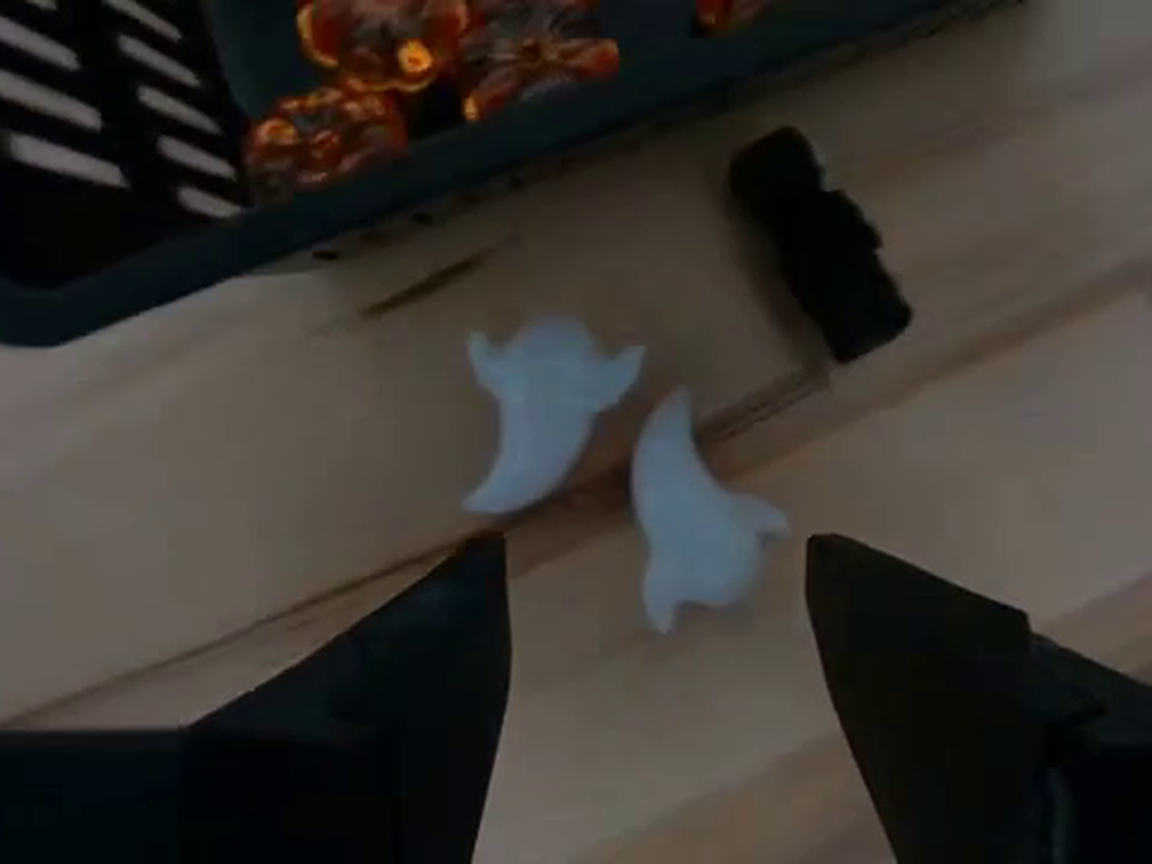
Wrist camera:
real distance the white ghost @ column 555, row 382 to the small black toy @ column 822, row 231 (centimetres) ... 4.3
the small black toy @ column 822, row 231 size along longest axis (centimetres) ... 3.4
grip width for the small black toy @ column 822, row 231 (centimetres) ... 1.3
